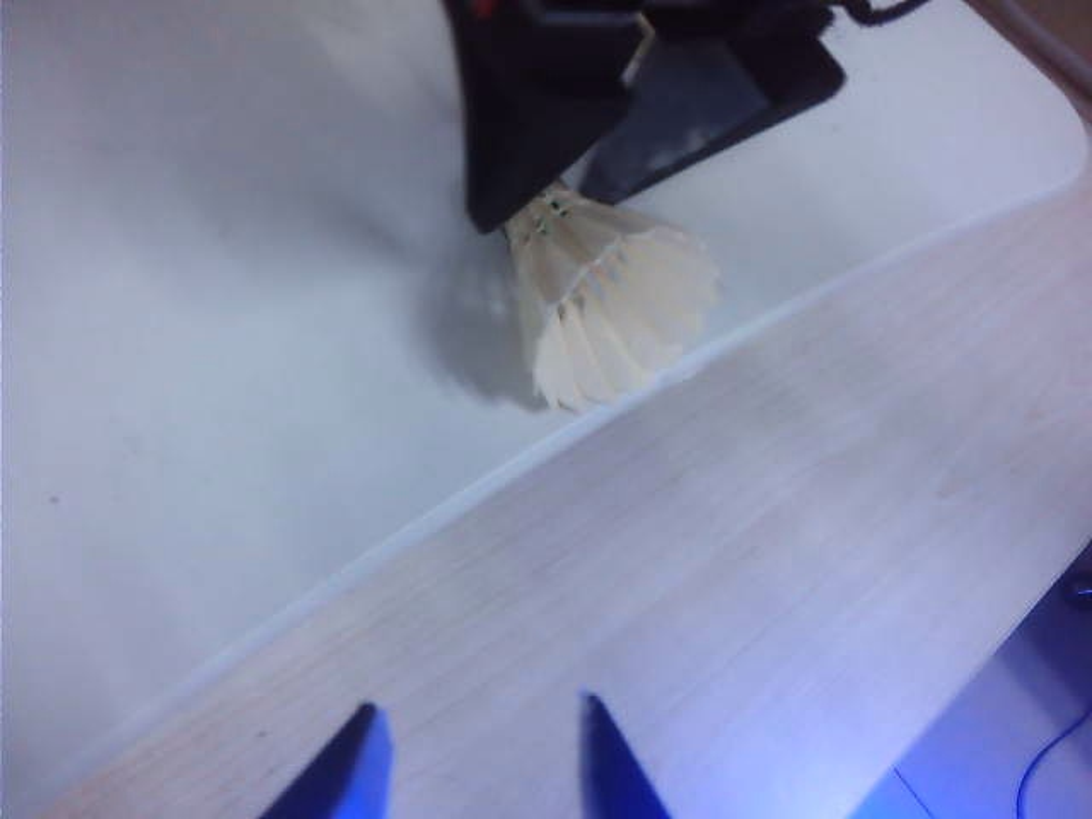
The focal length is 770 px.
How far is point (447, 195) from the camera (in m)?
0.270
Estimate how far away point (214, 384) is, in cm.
21.9
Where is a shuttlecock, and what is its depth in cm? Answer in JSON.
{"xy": [616, 289], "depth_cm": 26.7}
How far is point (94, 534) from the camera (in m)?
0.195
